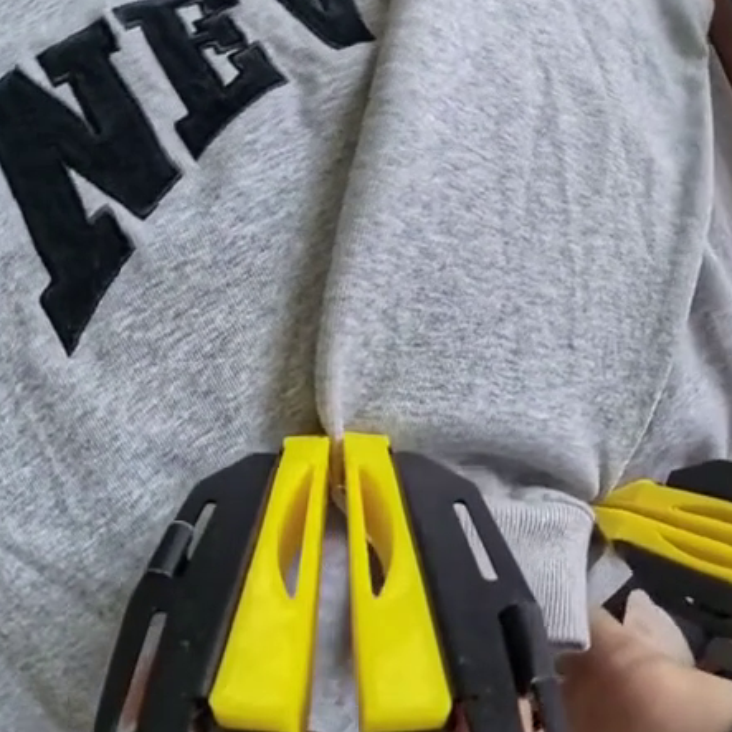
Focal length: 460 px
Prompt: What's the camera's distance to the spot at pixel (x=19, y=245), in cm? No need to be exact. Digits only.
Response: 12

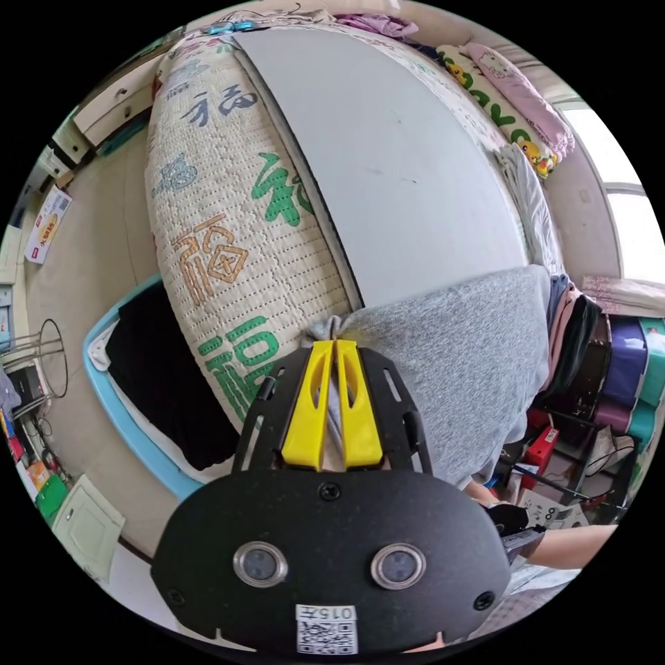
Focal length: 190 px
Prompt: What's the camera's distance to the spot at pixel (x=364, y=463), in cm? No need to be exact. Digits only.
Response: 6

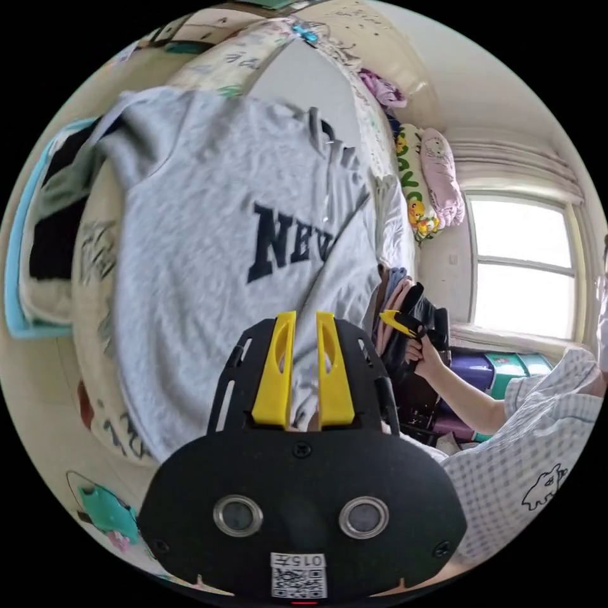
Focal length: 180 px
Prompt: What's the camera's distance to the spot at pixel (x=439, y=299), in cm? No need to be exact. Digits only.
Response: 123

